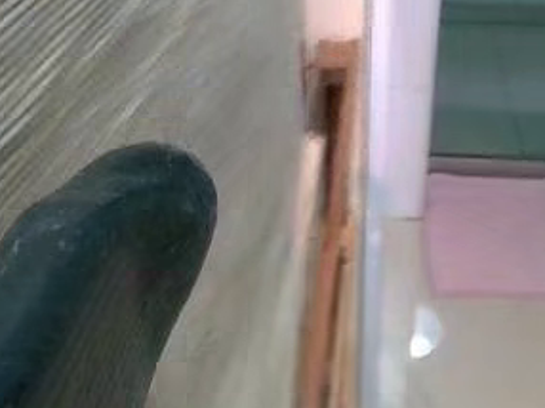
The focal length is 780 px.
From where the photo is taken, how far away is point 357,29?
632mm

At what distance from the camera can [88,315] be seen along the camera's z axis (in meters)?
0.072

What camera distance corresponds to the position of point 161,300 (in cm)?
9.2

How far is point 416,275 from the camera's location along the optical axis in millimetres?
1198

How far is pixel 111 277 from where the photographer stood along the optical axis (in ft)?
0.251

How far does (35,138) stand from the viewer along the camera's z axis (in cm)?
11.2

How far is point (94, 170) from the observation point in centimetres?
9.1

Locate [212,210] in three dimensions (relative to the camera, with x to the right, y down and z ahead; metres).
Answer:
(-0.008, 0.001, 0.106)

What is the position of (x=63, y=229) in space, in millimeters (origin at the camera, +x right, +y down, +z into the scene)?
(-19, 2, 76)

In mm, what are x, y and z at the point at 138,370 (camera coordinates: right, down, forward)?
(-14, 17, 87)

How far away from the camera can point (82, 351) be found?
0.233 ft

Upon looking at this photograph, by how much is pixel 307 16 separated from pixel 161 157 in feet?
1.804

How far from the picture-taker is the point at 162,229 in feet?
0.296

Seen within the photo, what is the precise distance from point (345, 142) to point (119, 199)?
18.86 inches
